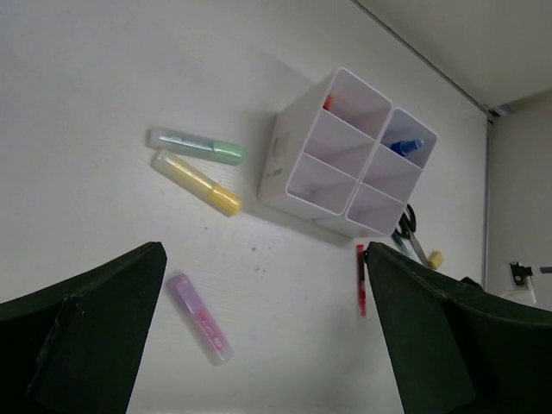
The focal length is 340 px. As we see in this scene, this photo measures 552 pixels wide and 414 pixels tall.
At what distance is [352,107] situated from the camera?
44.4 cm

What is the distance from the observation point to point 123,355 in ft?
0.362

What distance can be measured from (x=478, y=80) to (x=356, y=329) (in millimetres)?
646

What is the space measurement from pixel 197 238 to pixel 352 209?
0.255 m

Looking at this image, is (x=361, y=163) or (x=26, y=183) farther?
(x=361, y=163)

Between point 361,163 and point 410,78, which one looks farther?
point 410,78

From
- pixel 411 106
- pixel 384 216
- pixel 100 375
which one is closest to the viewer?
pixel 100 375

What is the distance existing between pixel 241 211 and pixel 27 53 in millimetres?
278

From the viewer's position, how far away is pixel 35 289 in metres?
0.315

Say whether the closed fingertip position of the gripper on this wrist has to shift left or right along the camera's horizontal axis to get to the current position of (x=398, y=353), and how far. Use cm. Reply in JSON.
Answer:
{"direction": "right", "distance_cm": 4.7}

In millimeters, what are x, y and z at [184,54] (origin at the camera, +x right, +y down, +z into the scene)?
(-119, -198, 424)

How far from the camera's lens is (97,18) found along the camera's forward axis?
0.373 m

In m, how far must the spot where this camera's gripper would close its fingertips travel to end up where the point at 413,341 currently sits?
0.071

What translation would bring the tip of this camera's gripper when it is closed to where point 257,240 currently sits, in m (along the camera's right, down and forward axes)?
(-0.022, 0.021, 0.299)

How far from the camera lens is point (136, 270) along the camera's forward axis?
121 millimetres

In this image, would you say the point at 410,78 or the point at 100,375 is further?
the point at 410,78

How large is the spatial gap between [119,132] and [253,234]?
7.84 inches

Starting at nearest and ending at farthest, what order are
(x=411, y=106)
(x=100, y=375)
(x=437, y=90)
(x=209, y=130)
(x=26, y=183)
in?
(x=100, y=375) < (x=26, y=183) < (x=209, y=130) < (x=411, y=106) < (x=437, y=90)

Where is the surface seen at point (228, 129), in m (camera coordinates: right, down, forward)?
(-0.066, -0.108, 0.444)

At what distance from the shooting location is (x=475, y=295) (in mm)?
87

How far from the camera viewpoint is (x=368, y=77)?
2.010 feet

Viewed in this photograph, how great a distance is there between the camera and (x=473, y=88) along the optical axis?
0.803 metres

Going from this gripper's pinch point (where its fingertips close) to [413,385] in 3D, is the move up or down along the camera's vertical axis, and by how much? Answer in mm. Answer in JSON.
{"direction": "down", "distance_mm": 36}

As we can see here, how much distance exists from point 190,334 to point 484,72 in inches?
31.89

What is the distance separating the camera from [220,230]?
42.2cm

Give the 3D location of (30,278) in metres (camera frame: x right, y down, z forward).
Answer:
(-0.233, 0.062, 0.314)

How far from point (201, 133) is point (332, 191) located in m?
0.190
